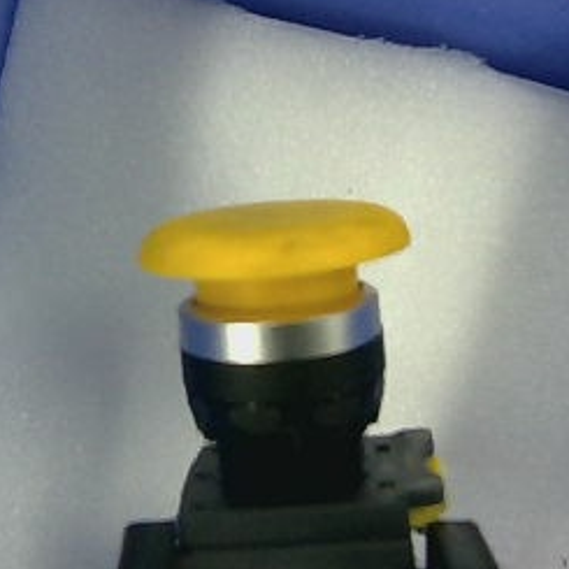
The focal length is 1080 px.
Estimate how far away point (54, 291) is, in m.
0.214
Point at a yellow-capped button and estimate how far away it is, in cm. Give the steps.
Pixel: (270, 261)
Opposite edges: (140, 260), (372, 260)
Size in pixels = 372 - 140 = 232 px
Real size ≈ 3.4 cm
Distance = focal length · real size / size in pixels = 1080 · 3.4 / 232 = 15.8 cm
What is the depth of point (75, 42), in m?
0.208
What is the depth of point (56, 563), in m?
0.221
